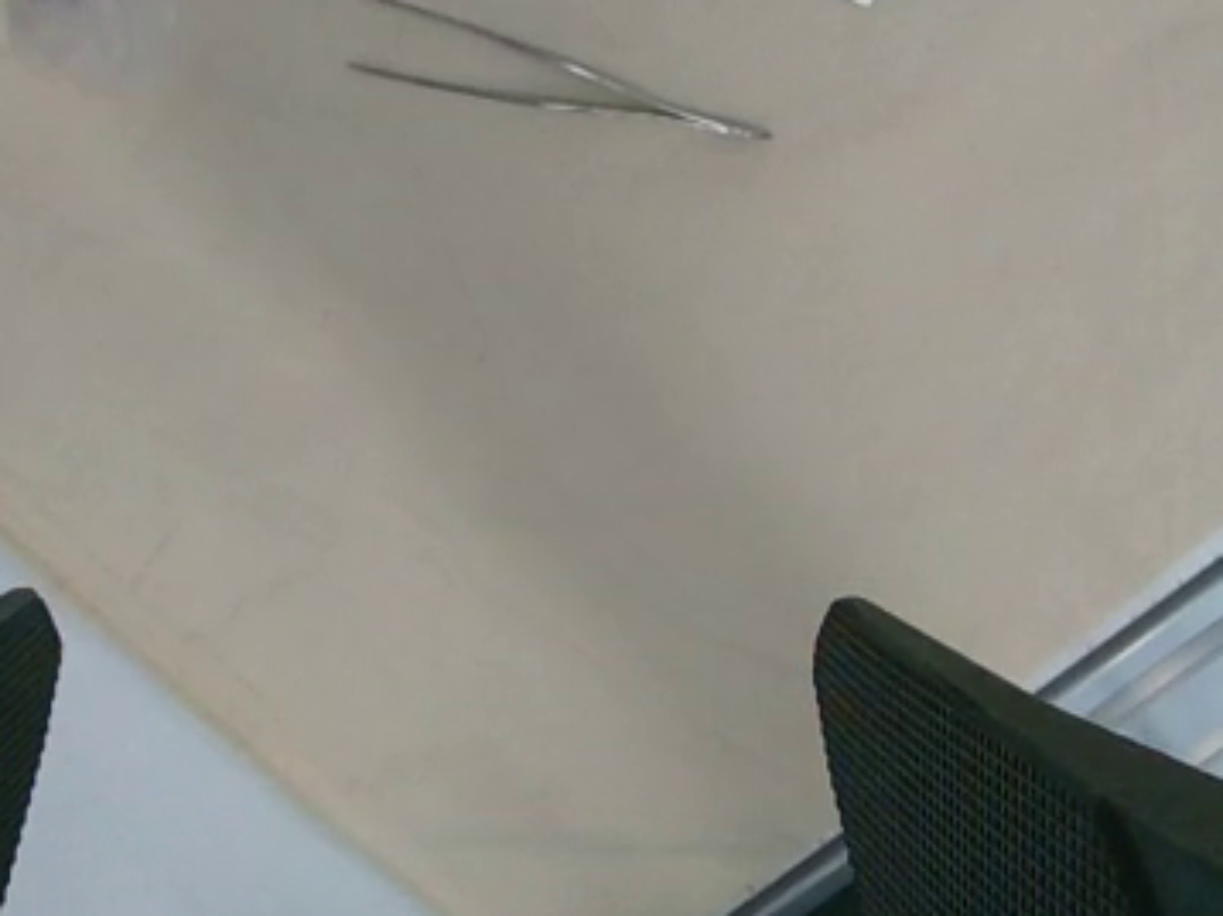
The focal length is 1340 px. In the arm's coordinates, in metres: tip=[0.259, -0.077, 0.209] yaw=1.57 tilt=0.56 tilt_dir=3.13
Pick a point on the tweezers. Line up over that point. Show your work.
Tweezers: pixel (637, 104)
Going straight down, the gripper lands at: (434, 283)
Error right in the picture: about 0.049 m
Error up in the picture: about 0.044 m
Picture right, in the arm's axes = (cos(yaw), sin(yaw)) = (cos(1.57), sin(1.57)) = (0.001, 1.000)
Picture up, in the arm's axes = (-sin(yaw), cos(yaw)) = (-1.000, 0.001)
Move = error right * picture right + error up * picture up = 0.049 * (0.001, 1.000) + 0.044 * (-1.000, 0.001) = (-0.044, 0.049) m
Target = tip + move = (0.259, -0.077) + (-0.044, 0.049) = (0.215, -0.028) m
Length of the move = sqrt((-0.044)^2 + 0.049^2) = 0.066 m
Lined up before moving (within 0.02 m)? 0.066 >= 0.02, so no
